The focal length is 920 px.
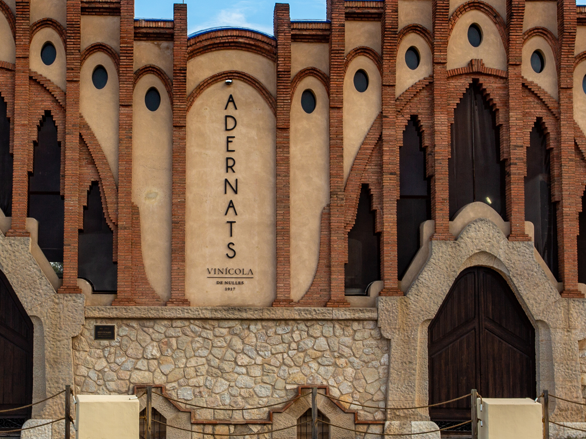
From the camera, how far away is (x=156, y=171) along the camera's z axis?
17.8m

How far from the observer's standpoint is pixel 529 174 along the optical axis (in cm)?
1906

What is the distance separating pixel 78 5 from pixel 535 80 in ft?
30.5

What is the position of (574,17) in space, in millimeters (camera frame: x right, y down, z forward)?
(5644, -4083, 18992)

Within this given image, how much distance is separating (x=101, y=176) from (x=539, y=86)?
9.00 m

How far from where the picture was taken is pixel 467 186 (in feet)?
61.7

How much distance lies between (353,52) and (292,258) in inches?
170

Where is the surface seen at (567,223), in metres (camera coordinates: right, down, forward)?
(5.41, 0.07, 18.65)

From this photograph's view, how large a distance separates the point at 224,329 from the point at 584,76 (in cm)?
906

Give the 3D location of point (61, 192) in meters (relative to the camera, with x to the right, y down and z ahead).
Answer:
(-4.44, -0.53, 17.36)

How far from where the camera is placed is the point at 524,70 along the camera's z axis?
19.1 m

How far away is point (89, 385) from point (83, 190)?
147 inches

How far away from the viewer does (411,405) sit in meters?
17.5

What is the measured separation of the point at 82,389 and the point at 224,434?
277 cm

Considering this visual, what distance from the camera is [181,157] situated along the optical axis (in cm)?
1768

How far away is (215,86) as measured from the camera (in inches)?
715

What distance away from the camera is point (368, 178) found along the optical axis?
723 inches

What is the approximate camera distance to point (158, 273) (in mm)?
17529
